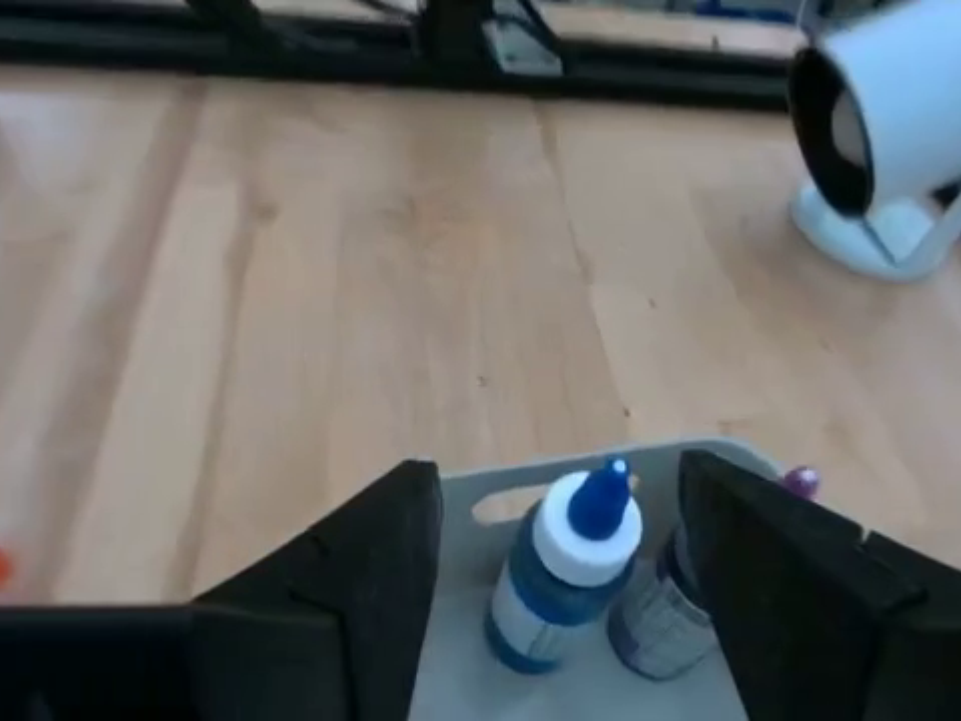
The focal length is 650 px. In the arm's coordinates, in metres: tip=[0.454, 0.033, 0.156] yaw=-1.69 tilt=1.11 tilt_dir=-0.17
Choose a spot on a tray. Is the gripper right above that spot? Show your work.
Tray: at (475, 495)
Going straight down, the gripper lands: below the image
Error right in the image ≈ -0.010 m
Error up in the image ≈ 0.046 m
Image right, in the arm's axes = (cos(yaw), sin(yaw)) = (cos(-1.69), sin(-1.69)) = (-0.119, -0.993)
Image up, in the arm's axes = (-sin(yaw), cos(yaw)) = (0.993, -0.119)
Move = error right * image right + error up * image up = -0.010 * (-0.119, -0.993) + 0.046 * (0.993, -0.119) = (0.047, 0.004) m
New position = tip + move = (0.454, 0.033) + (0.047, 0.004) = (0.501, 0.037) m
Distance to move = sqrt(0.047^2 + 0.004^2) = 0.047 m
Lined up (within 0.02 m)? 0.047 >= 0.02, so no
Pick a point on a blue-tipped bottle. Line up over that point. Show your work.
Blue-tipped bottle: at (555, 571)
Going straight down, the gripper lands: below the image
Error right in the image ≈ 0.011 m
Error up in the image ≈ 0.016 m
Image right, in the arm's axes = (cos(yaw), sin(yaw)) = (cos(-1.69), sin(-1.69)) = (-0.119, -0.993)
Image up, in the arm's axes = (-sin(yaw), cos(yaw)) = (0.993, -0.119)
Move = error right * image right + error up * image up = 0.011 * (-0.119, -0.993) + 0.016 * (0.993, -0.119) = (0.015, -0.013) m
New position = tip + move = (0.454, 0.033) + (0.015, -0.013) = (0.469, 0.020) m
Distance to move = sqrt(0.015^2 + (-0.013)^2) = 0.01985 m
Lined up before the move (within 0.02 m)? 0.01985 < 0.02, so yes
